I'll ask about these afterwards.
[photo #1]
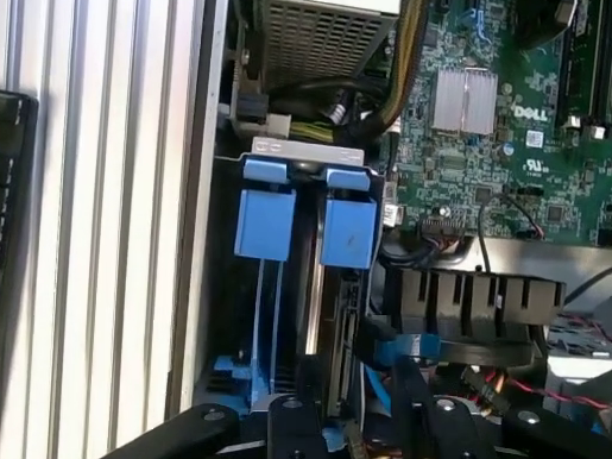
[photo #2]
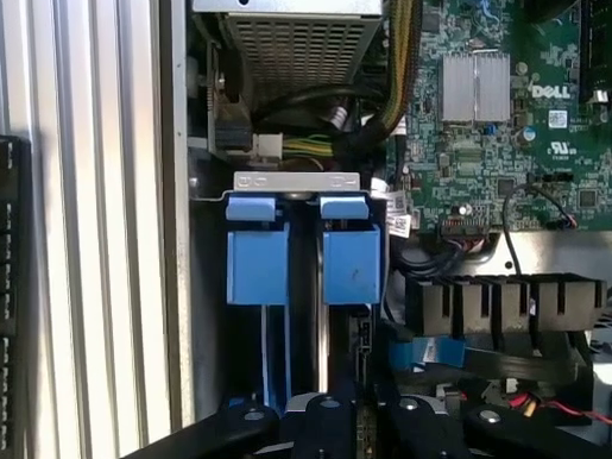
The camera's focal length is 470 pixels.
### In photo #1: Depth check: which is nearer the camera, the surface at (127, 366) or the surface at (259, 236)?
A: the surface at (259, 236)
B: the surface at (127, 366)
A

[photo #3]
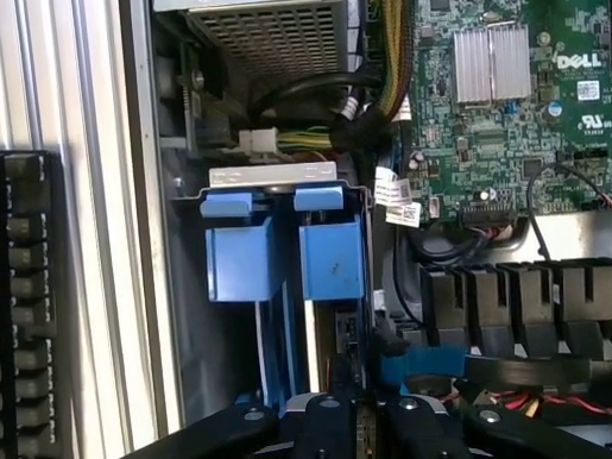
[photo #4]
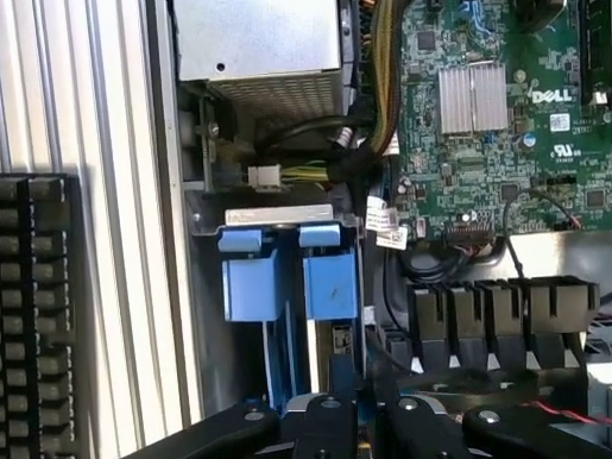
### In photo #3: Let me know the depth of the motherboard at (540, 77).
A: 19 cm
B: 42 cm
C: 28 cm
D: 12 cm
C

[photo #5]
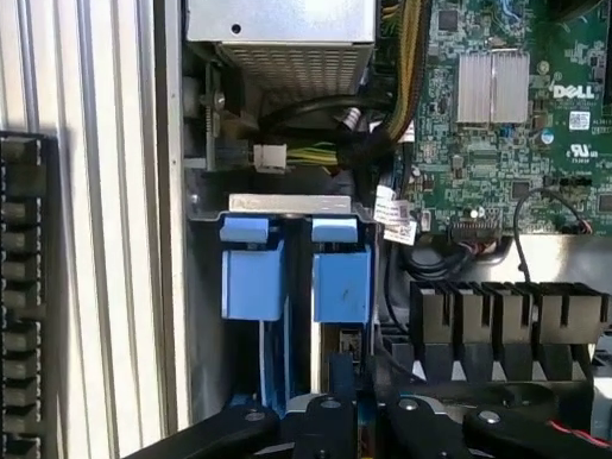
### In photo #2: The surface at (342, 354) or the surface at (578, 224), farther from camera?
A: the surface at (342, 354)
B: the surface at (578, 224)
B

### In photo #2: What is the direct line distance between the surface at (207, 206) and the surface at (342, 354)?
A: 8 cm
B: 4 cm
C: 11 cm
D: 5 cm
A

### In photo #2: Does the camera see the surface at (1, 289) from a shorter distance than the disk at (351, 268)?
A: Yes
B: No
B

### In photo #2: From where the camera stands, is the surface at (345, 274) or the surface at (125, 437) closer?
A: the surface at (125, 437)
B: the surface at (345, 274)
B

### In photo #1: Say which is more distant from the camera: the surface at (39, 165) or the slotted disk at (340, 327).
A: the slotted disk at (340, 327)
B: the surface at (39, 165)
B

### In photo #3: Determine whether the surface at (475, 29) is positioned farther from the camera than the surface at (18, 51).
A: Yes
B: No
B

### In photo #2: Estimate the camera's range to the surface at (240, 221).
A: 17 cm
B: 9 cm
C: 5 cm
A

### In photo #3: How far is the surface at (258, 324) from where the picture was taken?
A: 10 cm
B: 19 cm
B

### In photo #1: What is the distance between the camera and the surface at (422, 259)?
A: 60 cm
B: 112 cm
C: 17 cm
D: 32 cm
D

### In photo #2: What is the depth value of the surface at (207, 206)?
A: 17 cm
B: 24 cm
A

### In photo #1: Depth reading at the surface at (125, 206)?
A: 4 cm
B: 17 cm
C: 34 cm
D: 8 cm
C

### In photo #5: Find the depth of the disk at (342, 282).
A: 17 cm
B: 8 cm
A

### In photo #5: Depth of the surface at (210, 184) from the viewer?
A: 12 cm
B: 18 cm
B

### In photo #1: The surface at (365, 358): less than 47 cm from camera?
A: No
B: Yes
B

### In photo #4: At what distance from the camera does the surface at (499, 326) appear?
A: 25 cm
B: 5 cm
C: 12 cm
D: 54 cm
A

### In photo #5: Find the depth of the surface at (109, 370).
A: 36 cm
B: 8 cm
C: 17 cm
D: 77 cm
A

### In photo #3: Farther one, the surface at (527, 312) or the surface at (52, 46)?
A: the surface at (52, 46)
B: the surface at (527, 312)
A

